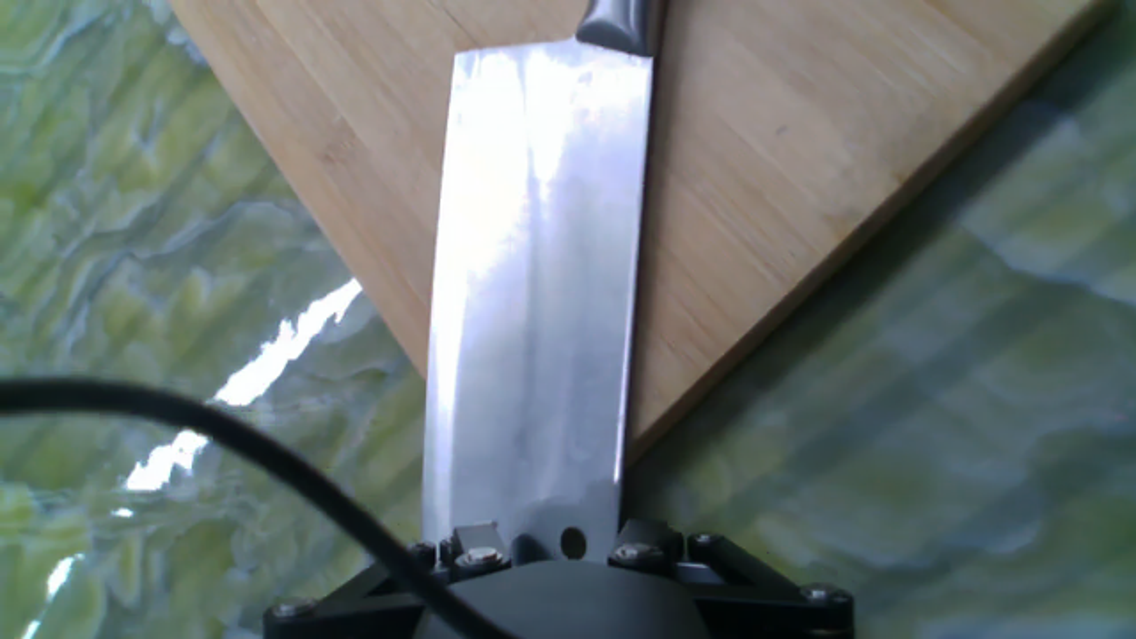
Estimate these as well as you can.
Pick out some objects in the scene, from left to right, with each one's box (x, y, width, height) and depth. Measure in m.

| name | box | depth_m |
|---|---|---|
| wooden cutting board | [172, 0, 936, 456] | 0.238 |
| silver metal cleaver | [422, 0, 240, 563] | 0.267 |

